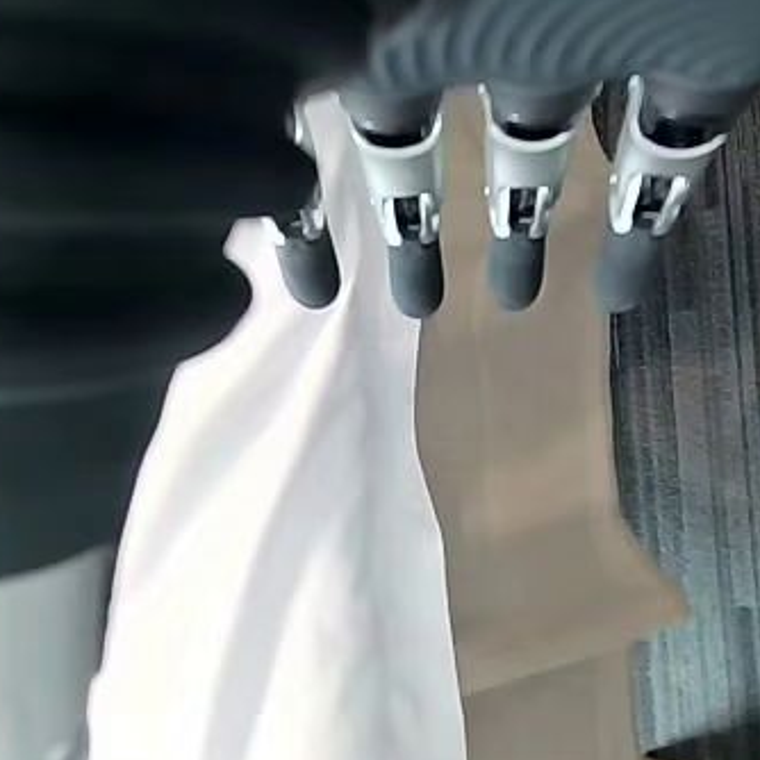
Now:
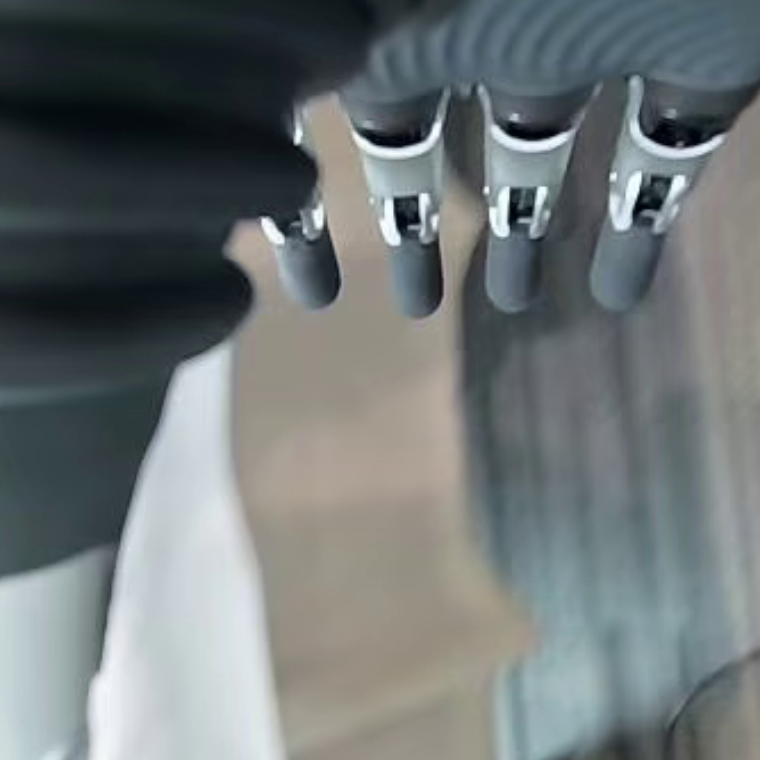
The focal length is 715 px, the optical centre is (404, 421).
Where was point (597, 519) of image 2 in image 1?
[729, 502]
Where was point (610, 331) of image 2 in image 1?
[747, 309]
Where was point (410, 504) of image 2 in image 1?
[563, 476]
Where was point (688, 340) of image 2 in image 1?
out of view
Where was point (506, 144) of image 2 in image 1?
on the gripper
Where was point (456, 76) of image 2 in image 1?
on the gripper
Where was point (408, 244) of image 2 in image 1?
on the gripper
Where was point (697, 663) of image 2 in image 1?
out of view
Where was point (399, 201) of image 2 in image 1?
on the gripper
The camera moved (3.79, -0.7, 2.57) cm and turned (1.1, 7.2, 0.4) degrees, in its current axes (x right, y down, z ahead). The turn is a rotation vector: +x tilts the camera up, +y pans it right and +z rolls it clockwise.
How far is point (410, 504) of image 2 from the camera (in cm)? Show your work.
Same point in image 1: (563, 476)
Lens distortion: small
Corrected for the turn = (563, 476) rotated by (-1.1, -7.2, -0.4) degrees = (471, 488)
Parallax in x = 471 - 410 = 61 px
Pixels from centre = 471 - 404 = 67 px
Depth = (focal length · move right - pixels from centre · move ahead) / parallax = (715 · 3.79 - 67 · 2.57) / 61 = (2709.85 - 172.19) / 61 = 2537.66 / 61 = 41.6 cm
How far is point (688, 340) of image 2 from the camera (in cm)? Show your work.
Same point in image 1: out of view, so can't triangulate
Depth by eye ≈ 68.2 cm
